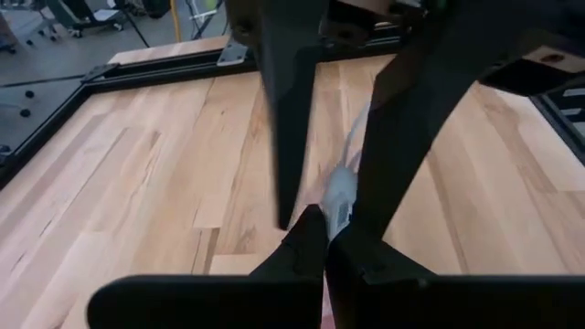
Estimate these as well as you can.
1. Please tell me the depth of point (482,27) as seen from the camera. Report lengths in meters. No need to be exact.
around 0.08 m
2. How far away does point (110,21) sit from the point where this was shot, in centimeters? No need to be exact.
around 364 cm
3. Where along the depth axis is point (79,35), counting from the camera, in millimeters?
around 3684 mm
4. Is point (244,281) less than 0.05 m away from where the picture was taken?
yep
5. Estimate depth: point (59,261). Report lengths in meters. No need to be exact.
around 0.32 m
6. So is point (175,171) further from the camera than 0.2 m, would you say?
yep
